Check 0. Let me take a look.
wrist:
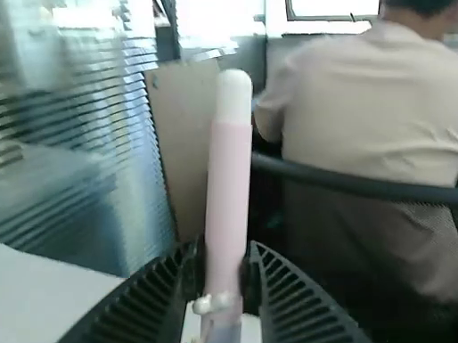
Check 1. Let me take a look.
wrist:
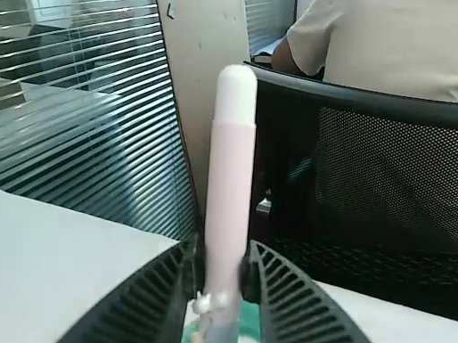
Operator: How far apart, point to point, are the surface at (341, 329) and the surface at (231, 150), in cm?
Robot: 6 centimetres
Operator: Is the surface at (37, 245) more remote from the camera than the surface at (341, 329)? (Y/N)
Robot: Y
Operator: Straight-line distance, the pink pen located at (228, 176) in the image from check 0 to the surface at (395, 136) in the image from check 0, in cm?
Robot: 63 centimetres
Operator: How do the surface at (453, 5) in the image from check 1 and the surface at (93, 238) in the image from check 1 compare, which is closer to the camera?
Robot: The surface at (93, 238) in the image from check 1
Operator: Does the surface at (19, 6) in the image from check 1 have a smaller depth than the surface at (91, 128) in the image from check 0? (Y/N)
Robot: Y
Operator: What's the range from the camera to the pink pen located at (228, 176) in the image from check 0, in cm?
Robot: 13 centimetres
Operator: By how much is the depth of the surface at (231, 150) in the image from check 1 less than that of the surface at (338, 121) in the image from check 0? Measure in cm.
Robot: 60 centimetres
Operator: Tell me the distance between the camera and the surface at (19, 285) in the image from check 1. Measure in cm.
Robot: 42 centimetres
